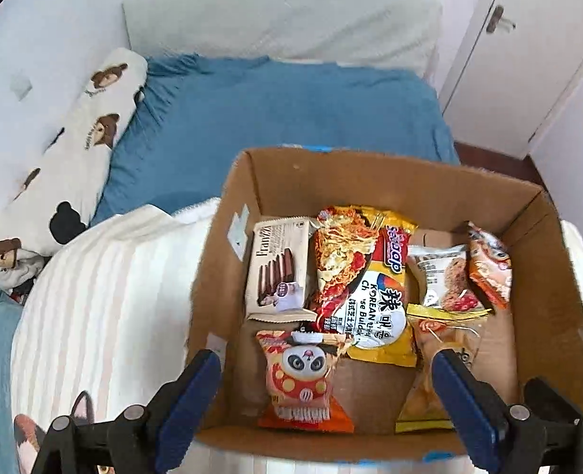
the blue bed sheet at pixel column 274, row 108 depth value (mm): 1032
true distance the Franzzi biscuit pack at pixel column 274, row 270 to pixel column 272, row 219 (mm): 81
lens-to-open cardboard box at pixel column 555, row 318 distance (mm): 201
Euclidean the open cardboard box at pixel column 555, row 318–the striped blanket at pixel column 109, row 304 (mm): 498
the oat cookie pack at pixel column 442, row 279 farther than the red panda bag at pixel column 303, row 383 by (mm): 68
